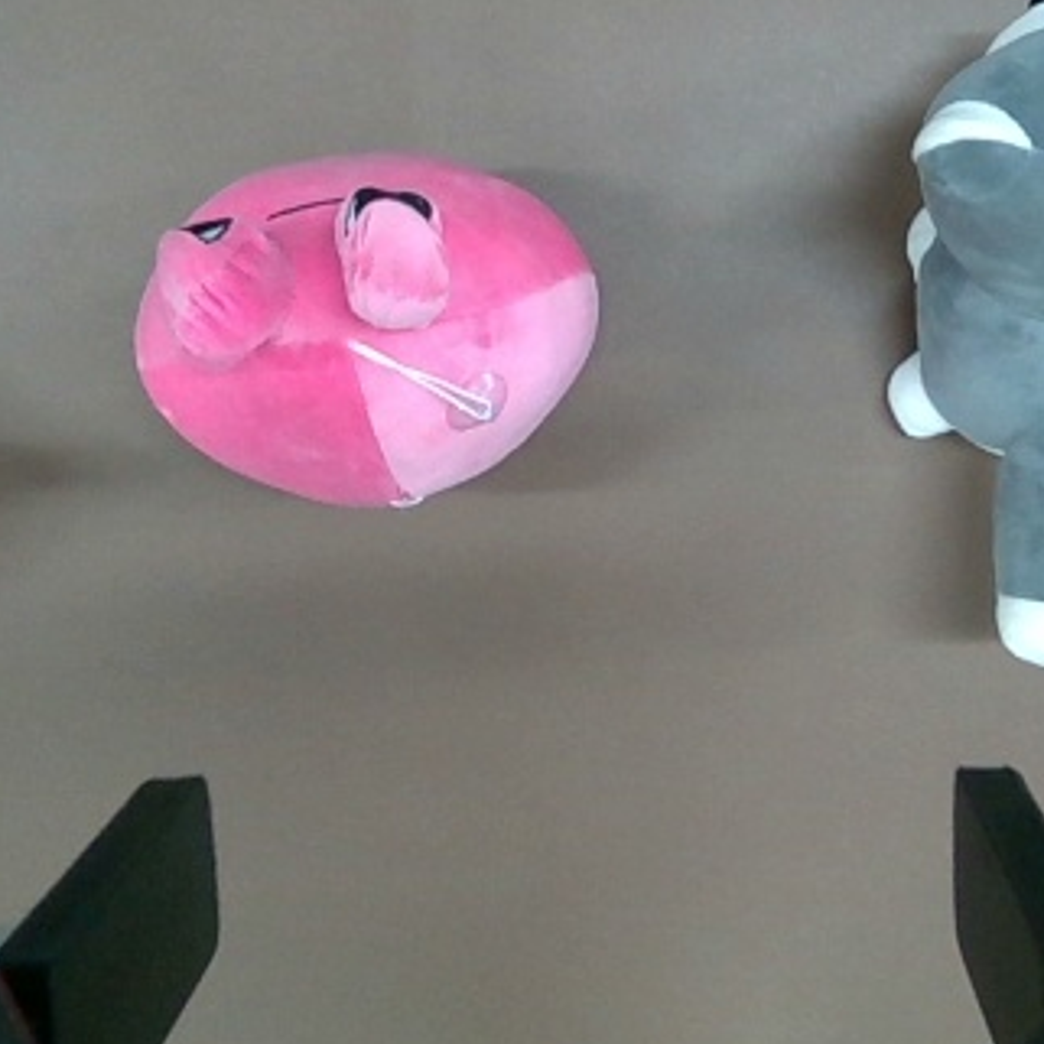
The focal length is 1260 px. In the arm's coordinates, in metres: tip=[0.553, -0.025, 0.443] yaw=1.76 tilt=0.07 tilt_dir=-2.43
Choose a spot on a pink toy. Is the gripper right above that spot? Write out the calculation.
Pink toy: at (369, 323)
Going straight down, the gripper lands at: (670, 409)
Offset right in the image ≈ -0.103 m
Offset up in the image ≈ 0.050 m
Image right, in the arm's axes = (cos(yaw), sin(yaw)) = (cos(1.76), sin(1.76)) = (-0.188, 0.982)
Image up, in the arm's axes = (-sin(yaw), cos(yaw)) = (-0.982, -0.188)
Move = offset right · image right + offset up · image up = -0.103 · (-0.188, 0.982) + 0.050 · (-0.982, -0.188) = (-0.030, -0.111) m
New position = tip + move = (0.553, -0.025) + (-0.030, -0.111) = (0.523, -0.136) m
Distance to move = √((-0.030)² + (-0.111)²) = 0.115 m
Lined up (within 0.02 m)? 0.115 ≥ 0.02, so no
